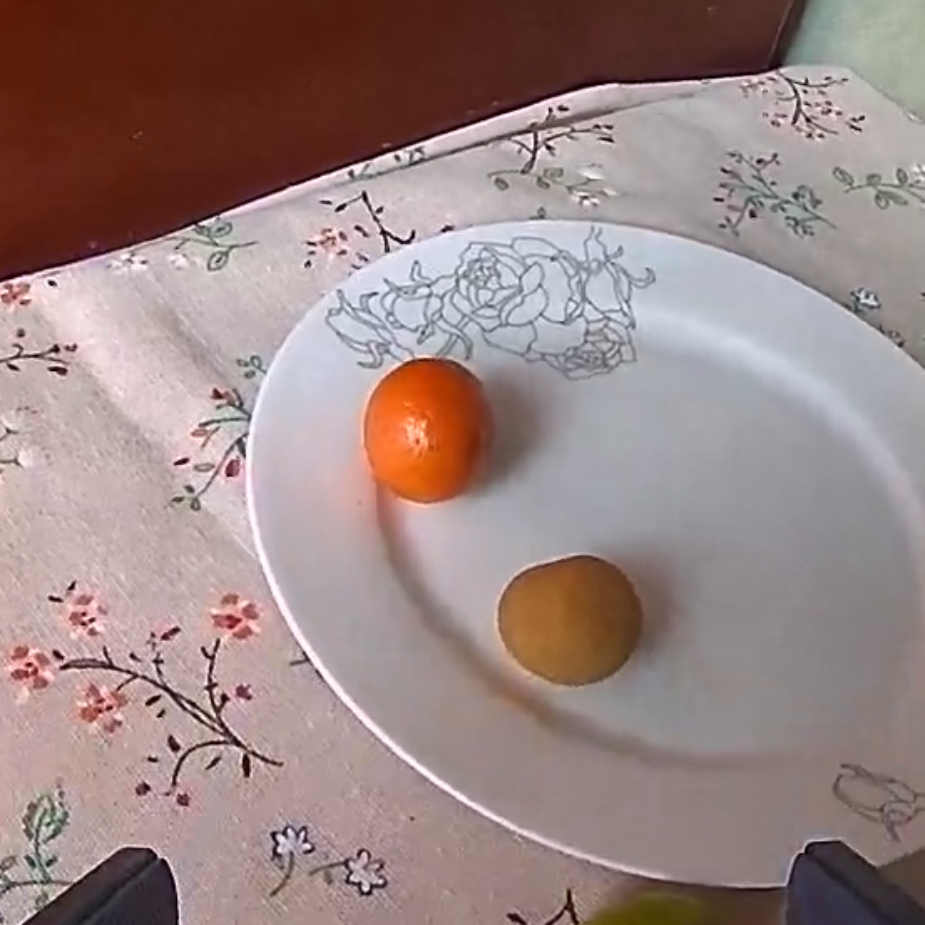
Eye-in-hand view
- Which would use up less space in a suitcase: the brown fruit located at (571, 614) or the white plate located at (832, 554)?
- The brown fruit.
- A hand reaching in from which edge of the photo is less likely to knock the white plate located at (832, 554), right or left?
- Left.
- Does the right side of the frame lie nearer to the white plate located at (832, 554) than the left side does?
- Yes.
